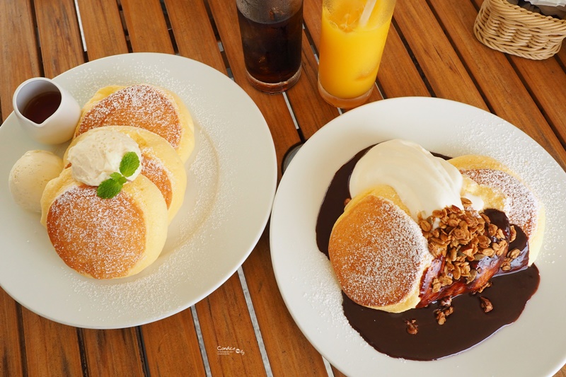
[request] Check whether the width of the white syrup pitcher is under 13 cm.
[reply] Yes
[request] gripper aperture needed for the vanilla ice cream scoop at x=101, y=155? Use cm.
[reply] 5.9 cm
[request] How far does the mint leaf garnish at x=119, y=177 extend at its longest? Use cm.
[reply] 4.7 cm
